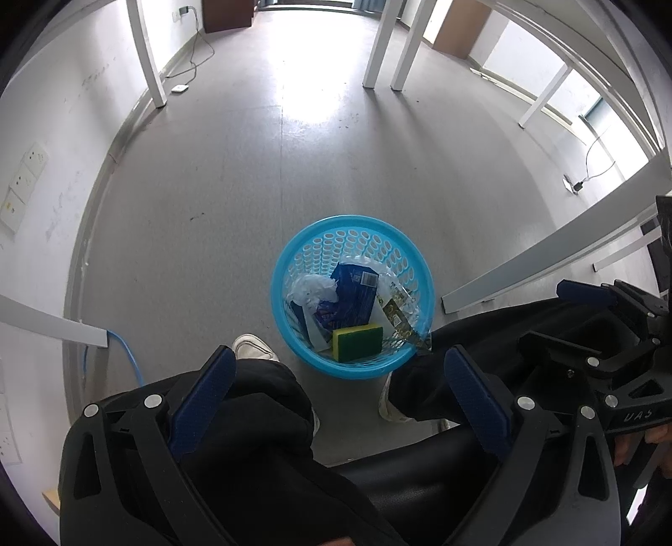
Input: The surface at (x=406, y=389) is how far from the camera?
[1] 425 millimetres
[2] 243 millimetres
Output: 1
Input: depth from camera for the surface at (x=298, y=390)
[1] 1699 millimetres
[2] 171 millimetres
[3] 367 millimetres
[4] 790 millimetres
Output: 3
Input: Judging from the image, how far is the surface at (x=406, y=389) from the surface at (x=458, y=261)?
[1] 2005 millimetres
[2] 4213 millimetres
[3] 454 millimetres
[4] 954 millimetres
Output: 3
